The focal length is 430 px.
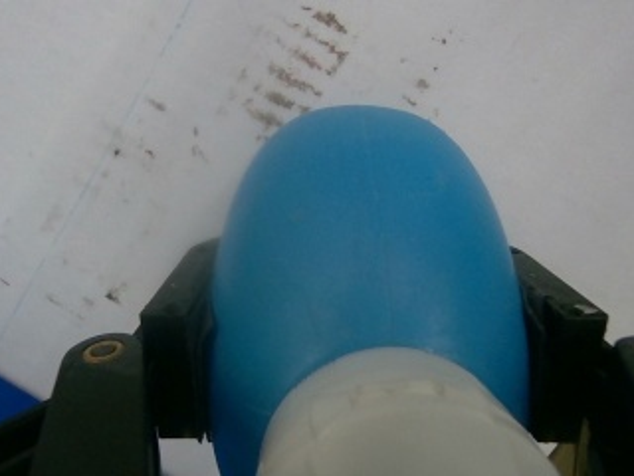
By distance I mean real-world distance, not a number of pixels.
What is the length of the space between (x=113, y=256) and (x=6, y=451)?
17.5 cm

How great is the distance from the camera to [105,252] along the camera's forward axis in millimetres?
224

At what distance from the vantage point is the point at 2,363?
9.14 inches

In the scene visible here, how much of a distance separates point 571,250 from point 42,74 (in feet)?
0.945

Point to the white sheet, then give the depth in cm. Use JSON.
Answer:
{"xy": [38, 119], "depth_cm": 21.3}

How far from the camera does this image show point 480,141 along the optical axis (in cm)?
22.1

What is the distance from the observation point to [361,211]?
0.082 m

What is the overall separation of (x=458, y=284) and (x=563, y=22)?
0.202 metres

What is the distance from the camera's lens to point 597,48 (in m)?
0.216

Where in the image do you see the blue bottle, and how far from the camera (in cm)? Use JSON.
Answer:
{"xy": [365, 248], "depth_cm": 7.8}

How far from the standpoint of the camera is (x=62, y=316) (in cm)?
22.9

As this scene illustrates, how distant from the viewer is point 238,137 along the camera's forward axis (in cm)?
21.7

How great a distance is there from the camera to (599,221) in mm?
230

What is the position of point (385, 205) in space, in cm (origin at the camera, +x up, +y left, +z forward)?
(0.6, -1.3, 8.3)

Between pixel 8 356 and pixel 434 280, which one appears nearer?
pixel 434 280

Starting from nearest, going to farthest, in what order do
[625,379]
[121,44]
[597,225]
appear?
[625,379]
[121,44]
[597,225]

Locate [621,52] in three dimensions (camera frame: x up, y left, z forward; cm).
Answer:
(9.3, -15.2, 21.6)

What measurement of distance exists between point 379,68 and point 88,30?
14.4 centimetres
